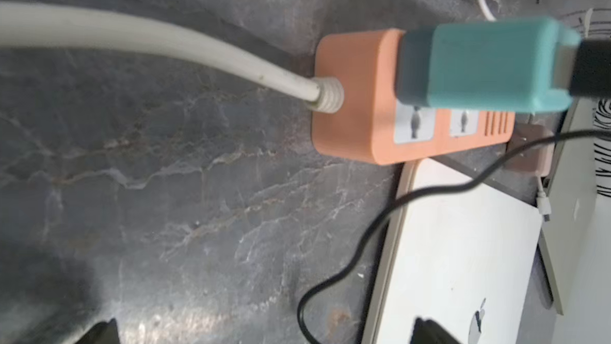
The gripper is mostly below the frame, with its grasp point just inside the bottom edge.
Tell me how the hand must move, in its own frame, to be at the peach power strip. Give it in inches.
The move is 1.7 inches right, 1.3 inches up and 2.2 inches forward.
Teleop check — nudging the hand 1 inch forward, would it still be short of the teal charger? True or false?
True
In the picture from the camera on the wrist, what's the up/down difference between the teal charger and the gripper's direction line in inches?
Target offset 2.3 inches up.
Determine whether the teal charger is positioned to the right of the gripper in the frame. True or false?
True
